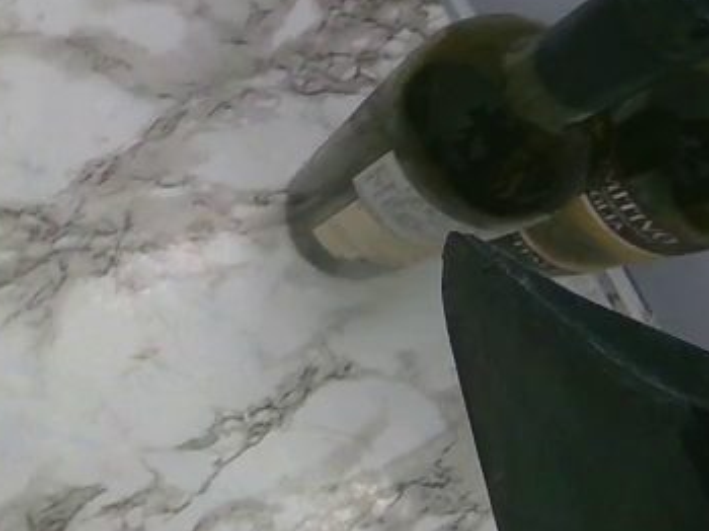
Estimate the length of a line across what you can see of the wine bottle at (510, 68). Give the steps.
Real size ≈ 5.9 cm
Opposite edges: (468, 19), (589, 158)
Size in pixels = √((589 − 468)² + (158 − 19)²) = 184 px
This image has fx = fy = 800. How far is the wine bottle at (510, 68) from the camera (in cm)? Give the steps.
Distance = focal length × real size ÷ size in pixels = 800 × 5.9 ÷ 184 = 25.7 cm
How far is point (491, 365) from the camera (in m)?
0.12
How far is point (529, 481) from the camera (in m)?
0.10
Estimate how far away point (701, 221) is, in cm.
27.4
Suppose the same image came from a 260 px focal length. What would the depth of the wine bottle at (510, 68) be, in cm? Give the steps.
Distance = focal length × real size ÷ size in pixels = 260 × 5.9 ÷ 184 = 8.3 cm
